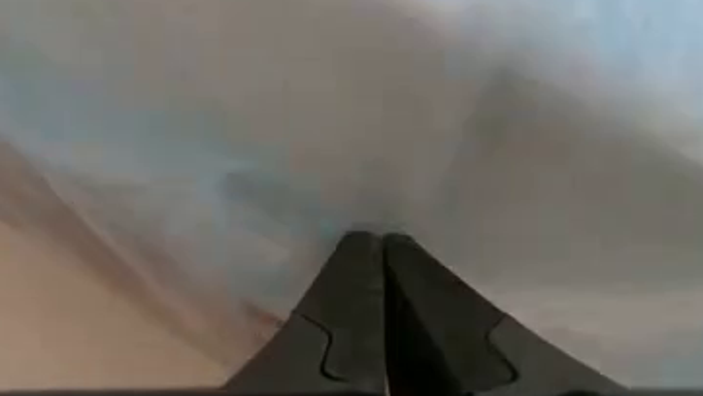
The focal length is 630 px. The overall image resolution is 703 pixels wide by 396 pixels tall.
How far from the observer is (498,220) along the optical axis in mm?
137

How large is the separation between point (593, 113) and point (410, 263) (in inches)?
2.35

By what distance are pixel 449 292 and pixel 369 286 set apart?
10 mm

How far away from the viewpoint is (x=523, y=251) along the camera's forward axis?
13.9 cm

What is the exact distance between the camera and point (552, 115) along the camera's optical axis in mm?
128

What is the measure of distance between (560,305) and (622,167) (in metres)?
0.033

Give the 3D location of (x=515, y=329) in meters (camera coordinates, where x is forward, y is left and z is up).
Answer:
(0.072, -0.018, -0.015)

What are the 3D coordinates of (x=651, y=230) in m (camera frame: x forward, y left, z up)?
(0.136, -0.063, -0.007)

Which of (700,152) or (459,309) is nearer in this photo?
(459,309)

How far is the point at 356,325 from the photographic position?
0.236 ft

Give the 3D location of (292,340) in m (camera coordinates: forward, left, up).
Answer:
(0.068, 0.006, -0.015)

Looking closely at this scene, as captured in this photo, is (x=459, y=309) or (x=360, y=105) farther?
(x=360, y=105)

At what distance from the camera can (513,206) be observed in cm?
13.6

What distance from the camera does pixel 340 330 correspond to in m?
0.070

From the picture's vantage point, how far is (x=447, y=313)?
76mm

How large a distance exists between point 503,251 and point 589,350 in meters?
0.029

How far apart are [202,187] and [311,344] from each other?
0.073 meters

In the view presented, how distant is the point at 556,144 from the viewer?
0.130m

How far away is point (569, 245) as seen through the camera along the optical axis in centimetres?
13.9
